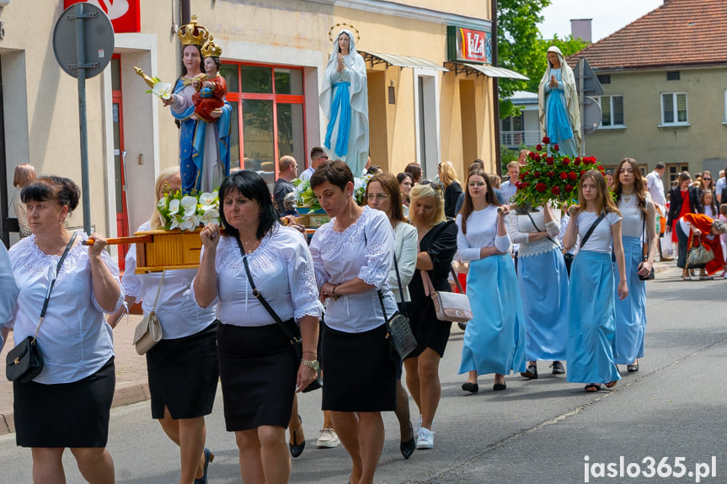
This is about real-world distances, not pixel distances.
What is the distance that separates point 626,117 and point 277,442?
184 ft

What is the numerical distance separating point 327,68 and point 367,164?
1322 millimetres

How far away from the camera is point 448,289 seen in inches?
314

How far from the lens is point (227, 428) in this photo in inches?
214

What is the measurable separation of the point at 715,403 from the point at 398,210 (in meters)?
3.19

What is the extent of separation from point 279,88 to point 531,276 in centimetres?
1039

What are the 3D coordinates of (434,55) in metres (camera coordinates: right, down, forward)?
(1.59, -4.21, 24.69)

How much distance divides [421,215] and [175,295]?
7.48ft

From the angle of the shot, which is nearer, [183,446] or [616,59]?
[183,446]

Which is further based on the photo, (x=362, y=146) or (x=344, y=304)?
(x=362, y=146)

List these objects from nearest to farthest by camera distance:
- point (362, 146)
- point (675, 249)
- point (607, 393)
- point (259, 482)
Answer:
point (259, 482) → point (607, 393) → point (362, 146) → point (675, 249)

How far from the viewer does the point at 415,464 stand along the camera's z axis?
7.14 m

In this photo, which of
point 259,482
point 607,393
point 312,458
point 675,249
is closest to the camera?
point 259,482

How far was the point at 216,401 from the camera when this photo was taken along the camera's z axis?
32.4 feet

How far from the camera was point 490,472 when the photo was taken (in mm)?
6754

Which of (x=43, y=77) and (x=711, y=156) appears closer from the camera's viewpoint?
(x=43, y=77)

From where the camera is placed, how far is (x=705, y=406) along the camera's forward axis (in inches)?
336

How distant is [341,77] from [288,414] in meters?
8.42

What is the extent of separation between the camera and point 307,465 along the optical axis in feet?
23.9

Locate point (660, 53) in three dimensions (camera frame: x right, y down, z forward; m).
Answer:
(15.54, -9.86, 57.31)

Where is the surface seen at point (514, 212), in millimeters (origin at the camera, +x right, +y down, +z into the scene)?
(1493, -292, 10859)

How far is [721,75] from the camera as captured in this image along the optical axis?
184 feet

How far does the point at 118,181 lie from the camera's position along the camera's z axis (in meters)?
16.8
